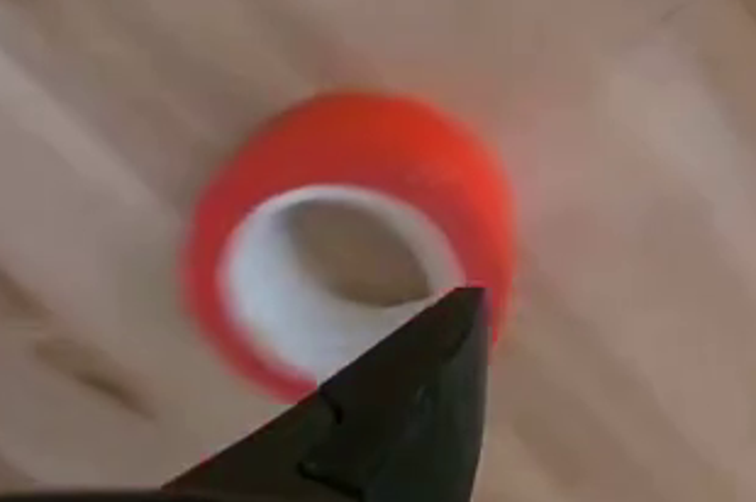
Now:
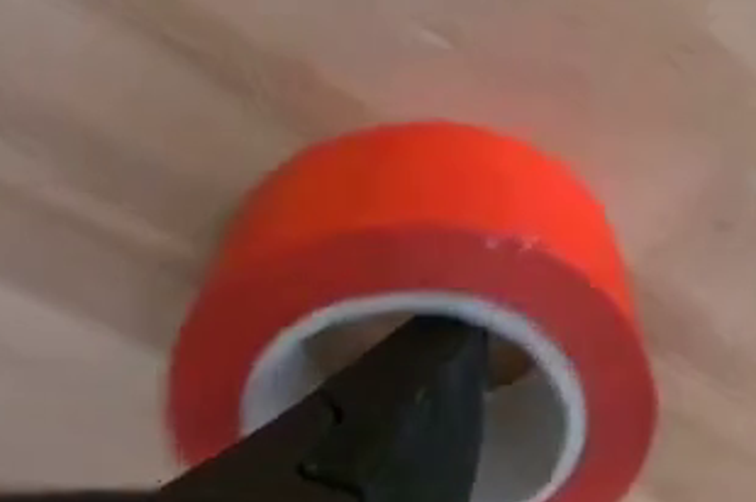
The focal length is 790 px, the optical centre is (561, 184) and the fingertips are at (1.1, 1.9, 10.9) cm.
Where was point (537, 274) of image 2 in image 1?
[452, 202]
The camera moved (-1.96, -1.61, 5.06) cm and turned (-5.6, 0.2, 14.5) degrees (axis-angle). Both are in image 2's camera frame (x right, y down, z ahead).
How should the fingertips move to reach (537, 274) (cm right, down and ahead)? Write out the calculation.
Same point in image 1: (452, 202)
Lens distortion: small
Corrected for the turn = (452, 202) rotated by (5.6, -0.2, -14.5) degrees = (447, 153)
Shift in y = 153 - 274 = -121 px
Pixels from centre = 153 - 184 = -31 px
Depth = (focal length * move down - pixels from centre * move ahead) / shift = (790 * (-1.61) - (-31) * 5.06) / (-121) = (-1271.9 - (-156.86)) / (-121) = -1115.04 / (-121) = 9.2 cm
Right of the camera = (x - centre x) * depth / focal length = (537 - 561) * 9.2 / 790 = -0.3 cm
Down from the camera = (y - centre y) * depth / focal length = (274 - 184) * 9.2 / 790 = 1.0 cm
Offset = (right, down, depth) - fingertips = (-0.3, 1.0, 9.2) - (1.1, 1.9, 10.9) = (-1.4, -0.9, -1.7) cm
Between the fingers? maybe
